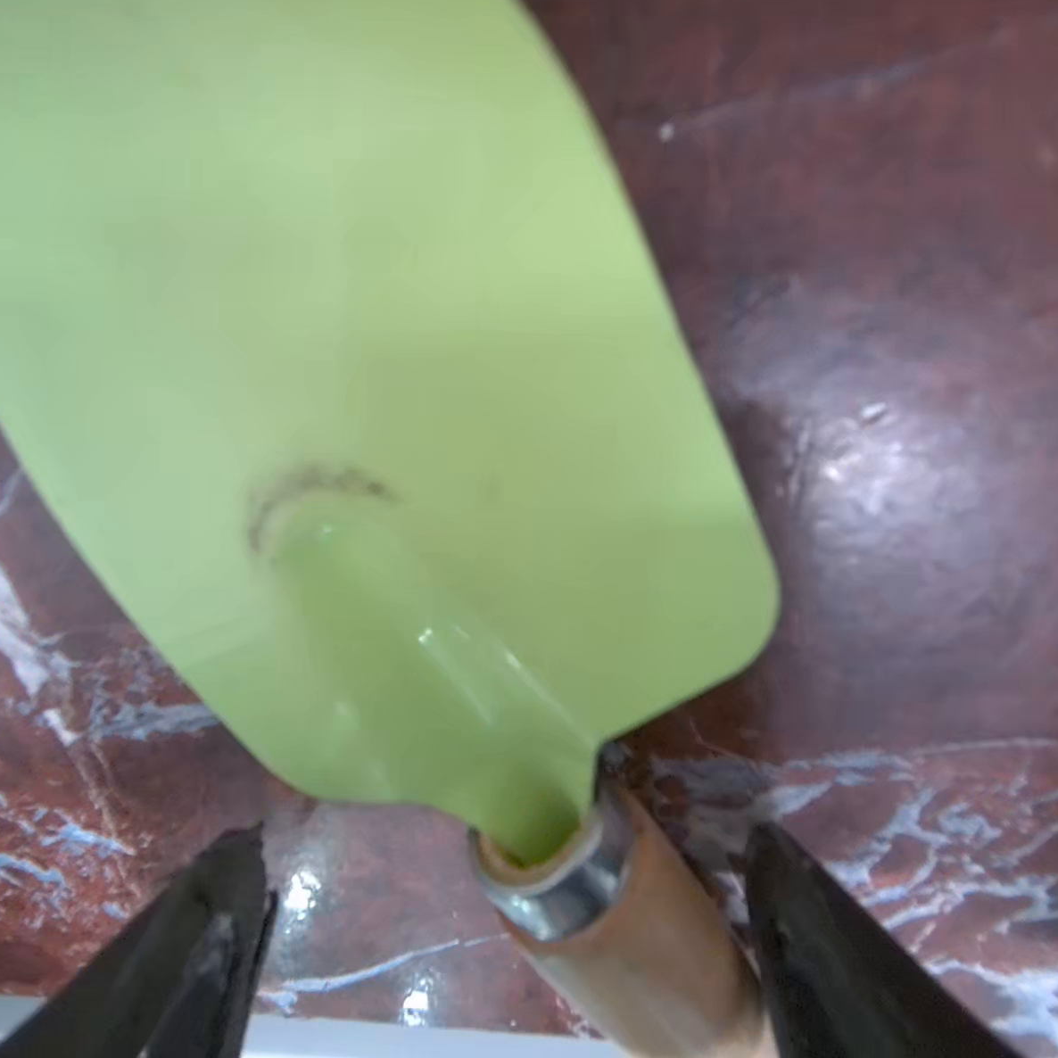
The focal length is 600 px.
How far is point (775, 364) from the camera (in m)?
0.06
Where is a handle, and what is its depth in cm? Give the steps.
Position in the image: (614, 921)
Edge pixels: (559, 990), (700, 888)
Span in pixels = sqrt((700 - 559)^2 + (990 - 888)^2) = 174 px
Physical span ≈ 2.4 cm
Depth = focal length * physical span / span in pixels = 600 * 2.4 / 174 = 8.3 cm
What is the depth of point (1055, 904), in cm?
9.6
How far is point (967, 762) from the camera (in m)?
0.08
